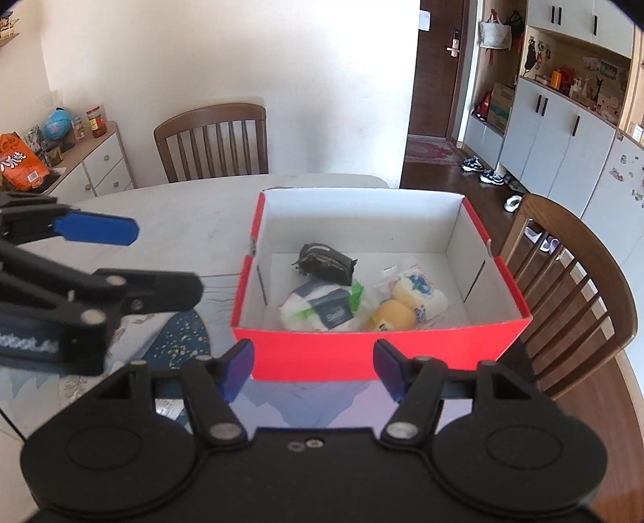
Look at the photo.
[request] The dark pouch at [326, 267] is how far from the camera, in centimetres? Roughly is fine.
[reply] 34 cm.
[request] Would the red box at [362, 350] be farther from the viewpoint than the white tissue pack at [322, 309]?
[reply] No.
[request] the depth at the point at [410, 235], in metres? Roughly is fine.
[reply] 0.42 m.
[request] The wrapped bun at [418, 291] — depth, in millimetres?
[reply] 329 mm.
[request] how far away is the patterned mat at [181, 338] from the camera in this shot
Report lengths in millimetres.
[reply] 343 mm.
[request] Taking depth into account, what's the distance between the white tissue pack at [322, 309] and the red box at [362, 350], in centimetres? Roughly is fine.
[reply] 8 cm.
